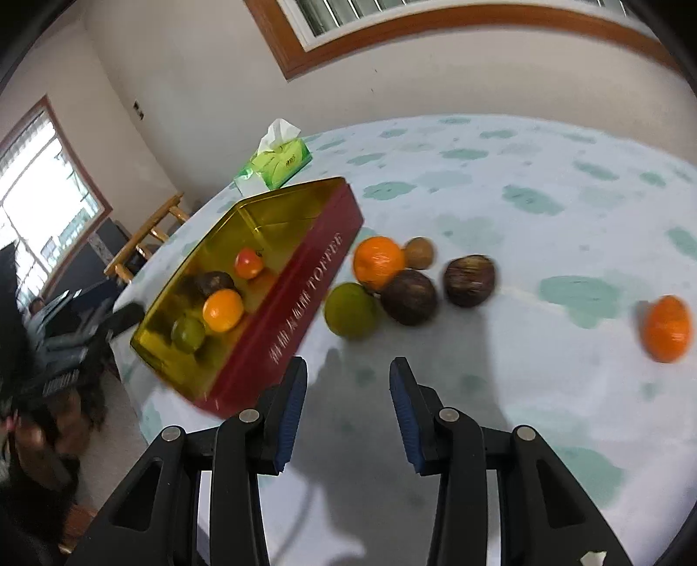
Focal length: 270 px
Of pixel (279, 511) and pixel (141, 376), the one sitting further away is pixel (141, 376).
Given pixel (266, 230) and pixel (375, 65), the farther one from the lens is pixel (375, 65).
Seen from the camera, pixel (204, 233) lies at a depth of 45.3 cm.
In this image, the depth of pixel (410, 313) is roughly 15.9 cm.
